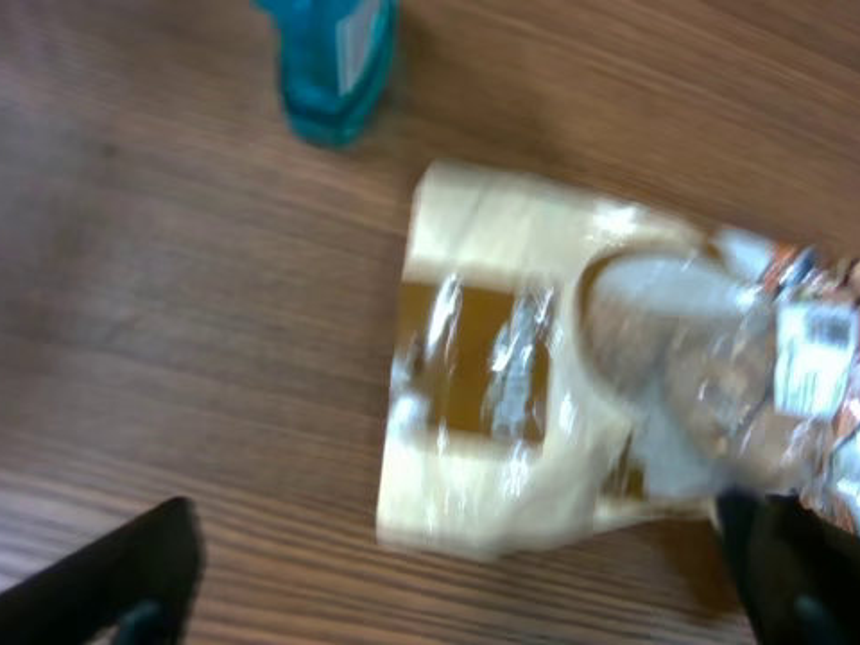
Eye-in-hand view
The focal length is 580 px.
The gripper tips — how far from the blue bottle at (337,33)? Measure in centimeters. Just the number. 14.0
